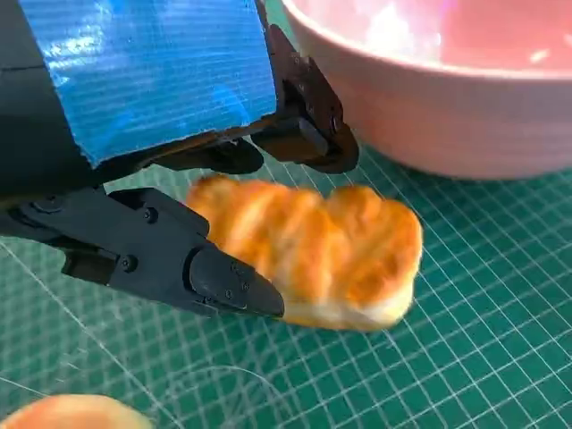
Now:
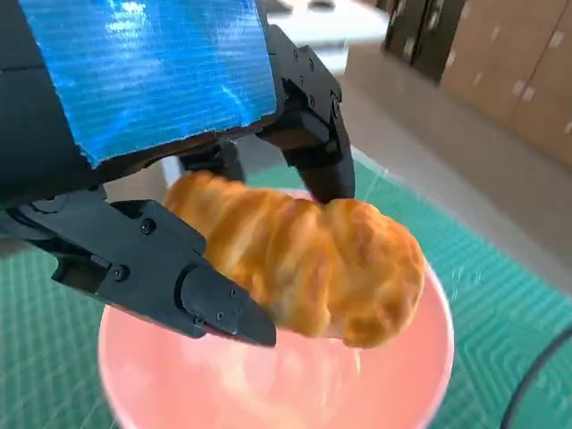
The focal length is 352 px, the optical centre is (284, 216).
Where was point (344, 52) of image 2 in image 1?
out of view
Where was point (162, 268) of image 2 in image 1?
on the gripper
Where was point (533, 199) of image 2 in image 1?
out of view
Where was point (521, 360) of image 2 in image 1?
out of view
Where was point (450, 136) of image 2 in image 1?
out of view
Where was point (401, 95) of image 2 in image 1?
out of view
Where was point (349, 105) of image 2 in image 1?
out of view
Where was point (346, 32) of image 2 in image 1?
out of view
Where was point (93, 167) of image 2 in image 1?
on the gripper
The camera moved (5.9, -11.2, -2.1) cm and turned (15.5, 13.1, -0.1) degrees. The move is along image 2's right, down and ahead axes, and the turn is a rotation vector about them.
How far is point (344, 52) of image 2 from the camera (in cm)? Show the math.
Same point in image 1: out of view, so can't triangulate
Depth ≈ 92.3 cm
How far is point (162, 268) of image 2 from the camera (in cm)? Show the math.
Same point in image 1: it moves with the camera, so can't triangulate
Depth ≈ 8.5 cm
